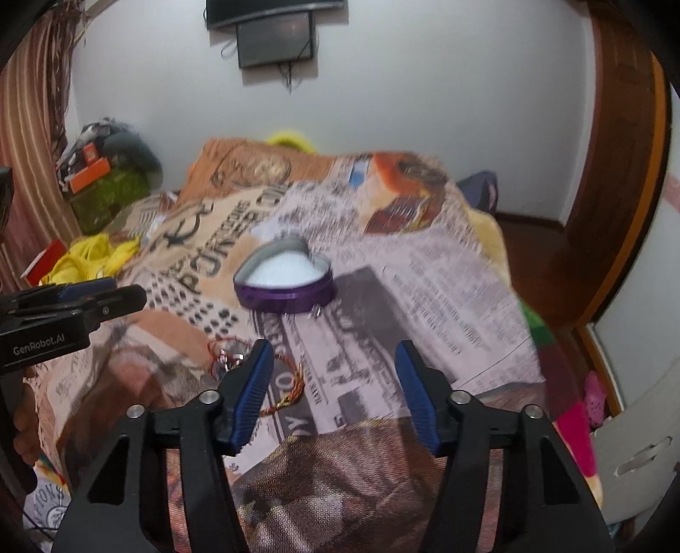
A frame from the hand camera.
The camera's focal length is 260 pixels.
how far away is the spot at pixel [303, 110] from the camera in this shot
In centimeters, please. 119.4 cm
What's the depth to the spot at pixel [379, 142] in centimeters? 129.8 cm
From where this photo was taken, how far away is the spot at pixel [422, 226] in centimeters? 39.9 cm
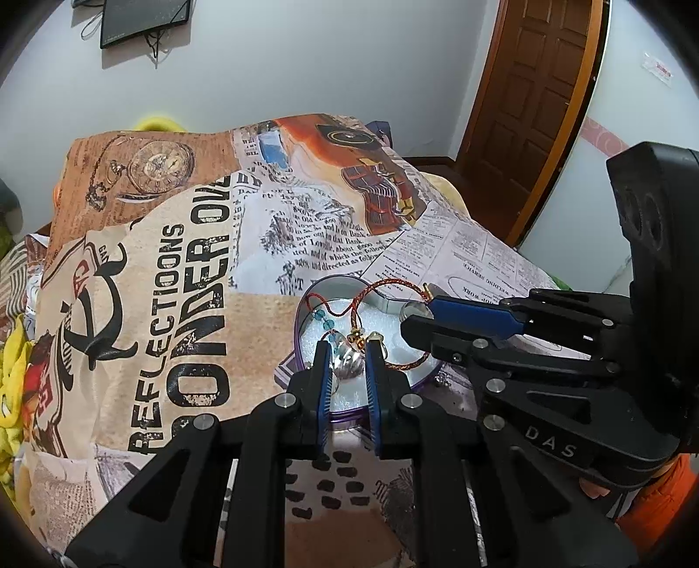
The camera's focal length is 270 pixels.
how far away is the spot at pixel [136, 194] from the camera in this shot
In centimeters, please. 30.7 cm
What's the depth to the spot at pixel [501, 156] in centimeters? 155.8 cm
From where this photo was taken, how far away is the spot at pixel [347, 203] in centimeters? 31.0 cm
